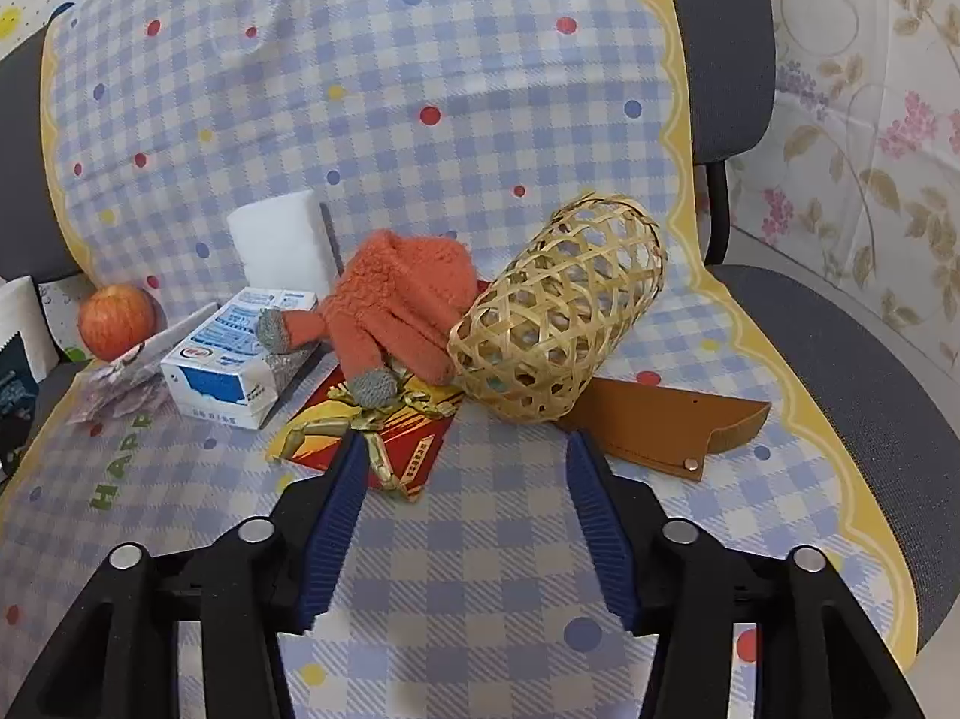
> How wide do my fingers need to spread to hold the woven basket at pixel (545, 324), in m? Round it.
0.07
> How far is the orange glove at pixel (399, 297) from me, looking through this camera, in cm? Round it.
29
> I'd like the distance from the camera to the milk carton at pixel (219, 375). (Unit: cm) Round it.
23
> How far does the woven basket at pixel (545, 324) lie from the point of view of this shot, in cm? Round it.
20
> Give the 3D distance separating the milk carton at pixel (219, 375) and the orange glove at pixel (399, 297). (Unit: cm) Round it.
12
